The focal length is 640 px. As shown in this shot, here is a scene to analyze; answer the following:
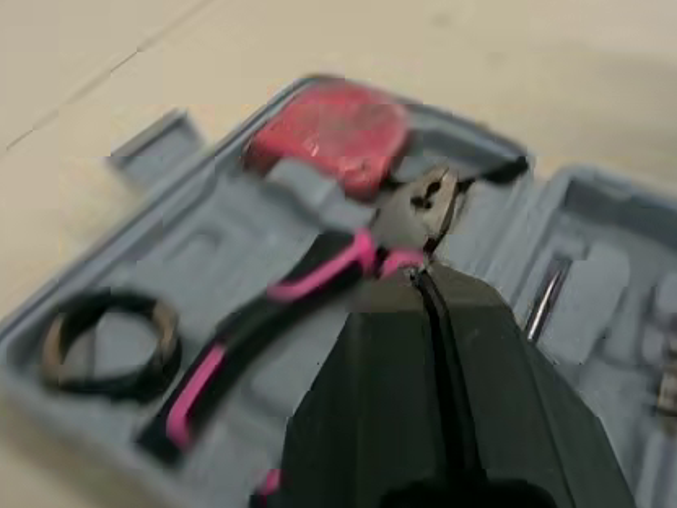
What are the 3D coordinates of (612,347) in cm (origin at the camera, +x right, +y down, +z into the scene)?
(9.5, 3.3, 21.4)

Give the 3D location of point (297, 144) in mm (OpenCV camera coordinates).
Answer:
(-19, -49, 280)

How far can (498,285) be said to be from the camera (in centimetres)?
23.0

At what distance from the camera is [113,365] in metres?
0.204

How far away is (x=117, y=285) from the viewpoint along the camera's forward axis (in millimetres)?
224

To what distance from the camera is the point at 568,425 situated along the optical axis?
0.063 m

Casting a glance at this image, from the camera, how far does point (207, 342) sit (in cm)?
20.6

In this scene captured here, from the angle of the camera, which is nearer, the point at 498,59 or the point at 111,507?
the point at 111,507

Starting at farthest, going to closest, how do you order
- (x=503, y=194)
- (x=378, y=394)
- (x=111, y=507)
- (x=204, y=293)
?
1. (x=503, y=194)
2. (x=204, y=293)
3. (x=111, y=507)
4. (x=378, y=394)

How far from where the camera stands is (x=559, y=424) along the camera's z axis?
0.063 meters

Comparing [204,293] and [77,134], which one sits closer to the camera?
[204,293]

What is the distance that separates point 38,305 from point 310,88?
0.159 metres

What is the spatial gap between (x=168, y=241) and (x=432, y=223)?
0.102 metres

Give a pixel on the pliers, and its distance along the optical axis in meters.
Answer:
(324,274), 0.227 meters

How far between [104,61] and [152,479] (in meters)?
0.276

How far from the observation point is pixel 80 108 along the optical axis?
0.330m

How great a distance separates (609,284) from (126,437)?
0.175 metres

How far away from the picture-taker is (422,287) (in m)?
0.085
